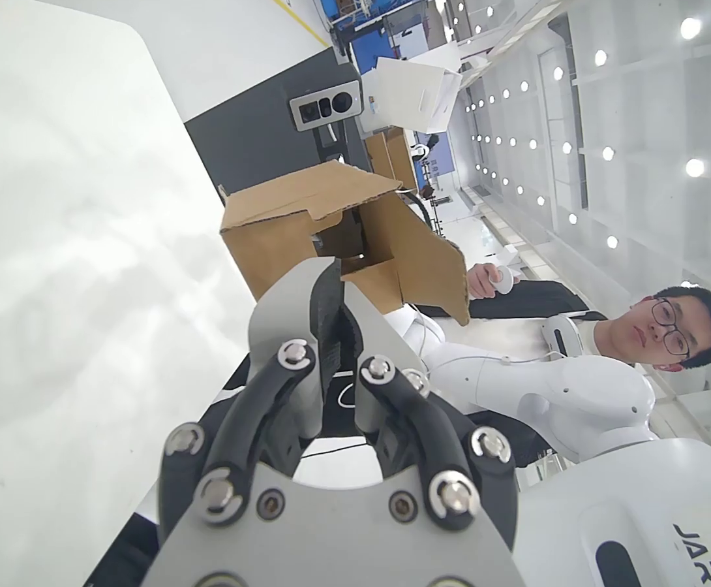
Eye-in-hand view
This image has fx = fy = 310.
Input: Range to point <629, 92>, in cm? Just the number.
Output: 395.1
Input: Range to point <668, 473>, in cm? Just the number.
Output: 24.8
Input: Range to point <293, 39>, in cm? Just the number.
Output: 337.7
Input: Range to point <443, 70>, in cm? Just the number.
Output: 98.1
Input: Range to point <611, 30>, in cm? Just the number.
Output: 389.1
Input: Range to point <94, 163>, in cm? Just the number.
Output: 37.4
